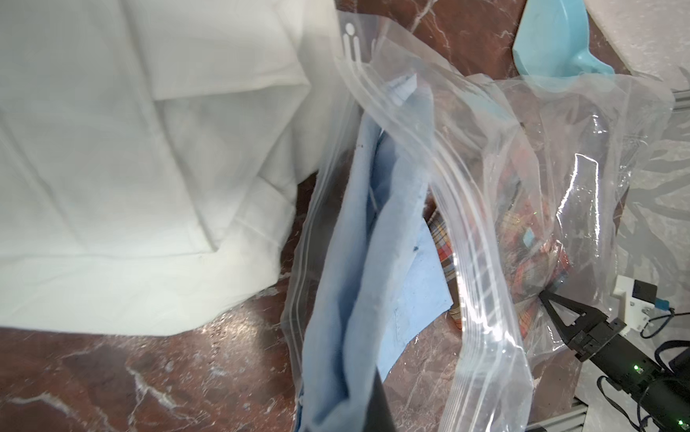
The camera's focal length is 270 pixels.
The point at [619, 18] further away than the point at [89, 84]? Yes.
How far into the scene is the point at [269, 334], counting from the camera? The point at [269, 334] sits about 0.265 metres away.
Depth estimate for the point at [303, 54], please. Its depth is about 0.148 metres.
what is distance of the point at [52, 397] to the camera Estimated at 0.200 metres.
Can you measure the point at [89, 84] to the point at [292, 373]? 0.274 metres or so.
